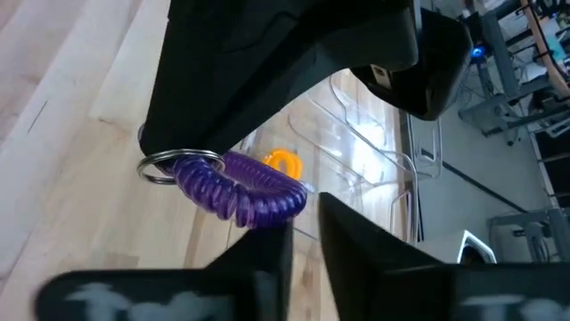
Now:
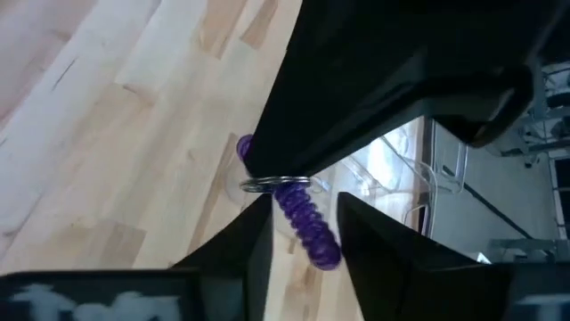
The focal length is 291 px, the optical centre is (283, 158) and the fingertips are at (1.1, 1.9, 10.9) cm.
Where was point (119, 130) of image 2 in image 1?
[99, 161]
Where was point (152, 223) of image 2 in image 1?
[143, 249]
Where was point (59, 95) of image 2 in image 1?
[35, 136]
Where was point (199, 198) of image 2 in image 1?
[186, 219]
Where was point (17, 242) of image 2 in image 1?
[9, 286]
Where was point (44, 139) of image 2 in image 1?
[26, 180]
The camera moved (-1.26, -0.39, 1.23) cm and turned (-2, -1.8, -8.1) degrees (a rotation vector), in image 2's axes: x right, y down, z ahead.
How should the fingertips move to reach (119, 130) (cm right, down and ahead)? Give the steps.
In image 1: (99, 161)
Lens distortion: small
Without the rotation = (99, 161) rotated by (2, 1.8, 8.1) degrees = (113, 126)
Shift in x = 113 - 119 = -6 px, too small to triangulate
Depth by eye ≈ 27.9 cm
Right of the camera ≈ -15.9 cm
Down from the camera ≈ -2.7 cm
From the fingertips = (right, down, depth) - fingertips = (-15.9, -2.7, 27.9) - (1.1, 1.9, 10.9) = (-17.0, -4.6, 17.0) cm
Between the fingers? no
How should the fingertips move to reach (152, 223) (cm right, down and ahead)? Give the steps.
In image 1: (143, 249)
Lens distortion: small
Without the rotation = (143, 249) rotated by (2, 1.8, 8.1) degrees = (145, 217)
Shift in x = 145 - 152 = -7 px, too small to triangulate
Depth by eye ≈ 27.9 cm
Right of the camera = (x - centre x) × depth / focal length = (152 - 283) × 27.9 / 291 = -12.6 cm
Down from the camera = (y - centre y) × depth / focal length = (223 - 158) × 27.9 / 291 = 6.2 cm
From the fingertips = (right, down, depth) - fingertips = (-12.6, 6.2, 27.9) - (1.1, 1.9, 10.9) = (-13.7, 4.3, 17.0) cm
Between the fingers? no
